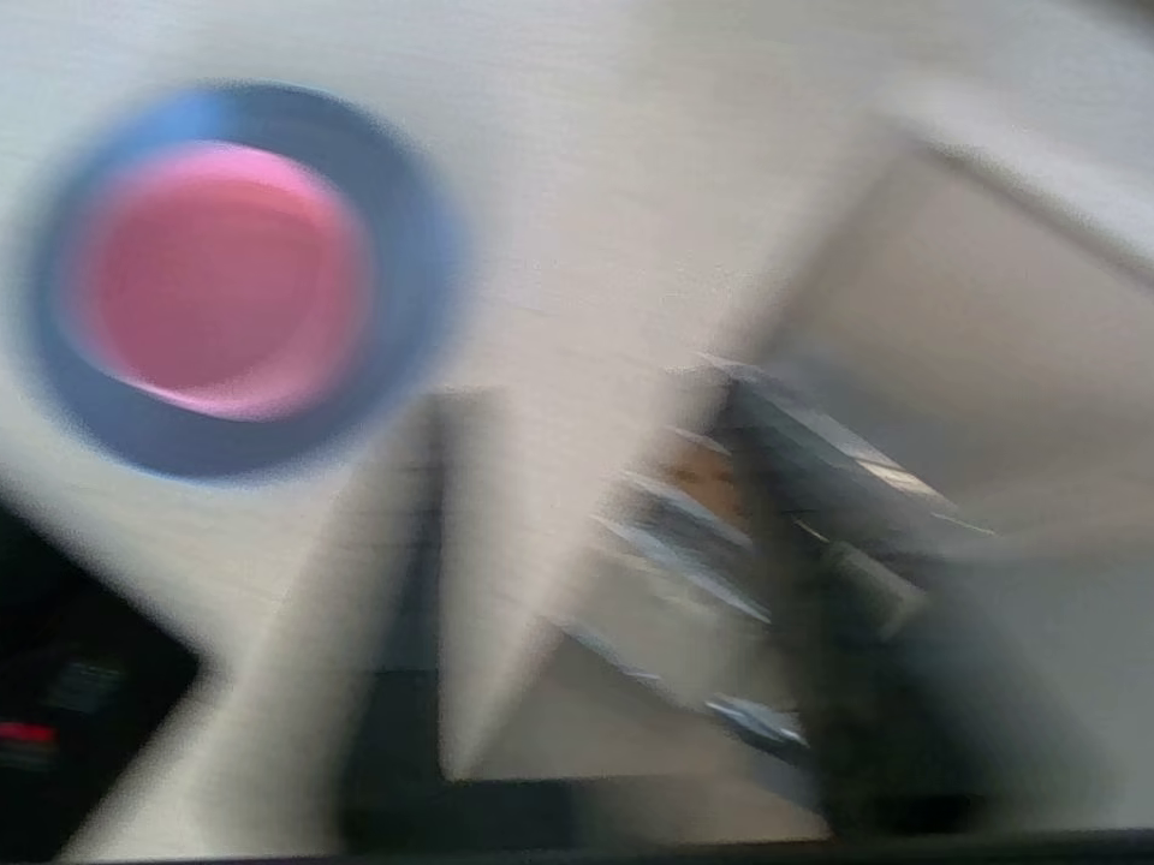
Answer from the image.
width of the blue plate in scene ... 21.6 cm
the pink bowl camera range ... 37.5 cm
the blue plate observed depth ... 35.9 cm
